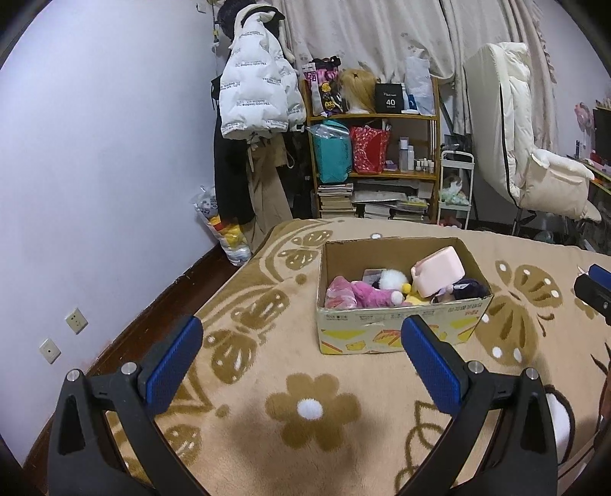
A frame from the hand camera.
the pale pink block-shaped cushion seen at (438, 270) distance from the dark purple plush seen at (467, 289)	6.2 centimeters
pixel (443, 82) distance from the bed blanket seen at (306, 420)	155.3 centimeters
the wooden shelf seen at (375, 116) distance from the white cart seen at (456, 187)	58.3 centimeters
pixel (289, 441) distance from pixel (248, 419)	6.3 centimeters
pixel (148, 171) distance from pixel (417, 306)	118.4 centimeters
pixel (209, 245) distance from pixel (178, 312)	46.3 centimeters
